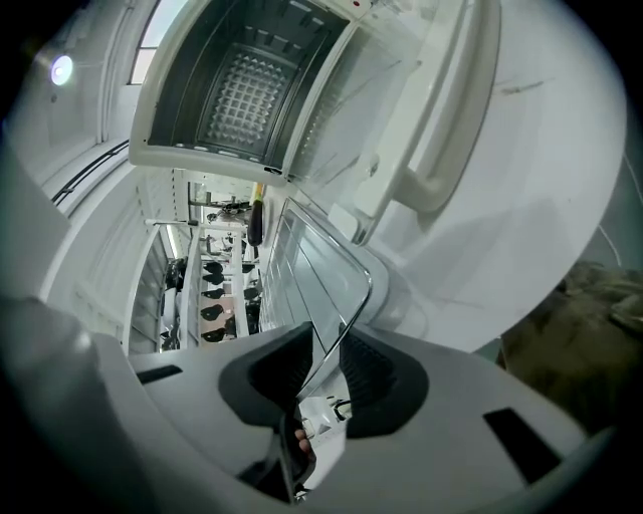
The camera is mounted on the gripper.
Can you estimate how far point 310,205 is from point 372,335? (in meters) 0.180 m
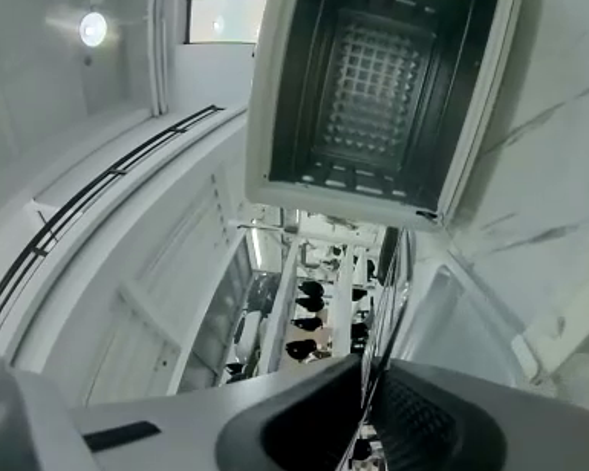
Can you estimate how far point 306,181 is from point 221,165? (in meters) 3.396 m
